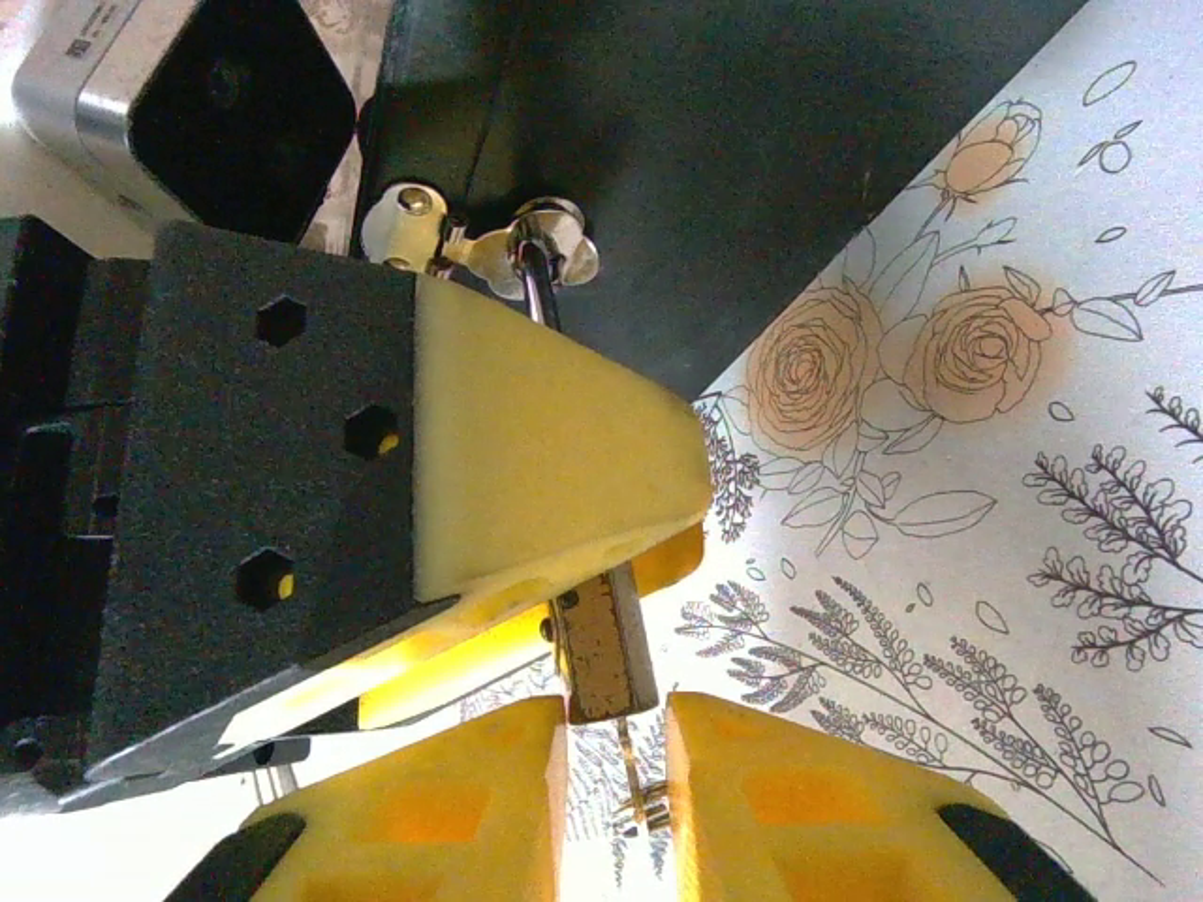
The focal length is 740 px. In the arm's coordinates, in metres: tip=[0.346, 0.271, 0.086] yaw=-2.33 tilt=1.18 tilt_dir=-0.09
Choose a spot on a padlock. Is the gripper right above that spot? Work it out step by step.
Padlock: pixel (606, 649)
Going straight down, the gripper lands at: (616, 730)
Offset right in the picture ≈ 0.008 m
Offset up in the picture ≈ 0.009 m
Picture right, in the arm's axes = (cos(yaw), sin(yaw)) = (cos(-2.33), sin(-2.33)) = (-0.688, -0.725)
Picture up, in the arm's axes = (-sin(yaw), cos(yaw)) = (0.725, -0.688)
Move = offset right × picture right + offset up × picture up = 0.008 × (-0.688, -0.725) + 0.009 × (0.725, -0.688) = (0.001, -0.012) m
New position = tip + move = (0.346, 0.271) + (0.001, -0.012) = (0.347, 0.259) m
Distance to move = √(0.001² + (-0.012)²) = 0.012 m
Lined up (within 0.02 m)? 0.012 < 0.02, so yes
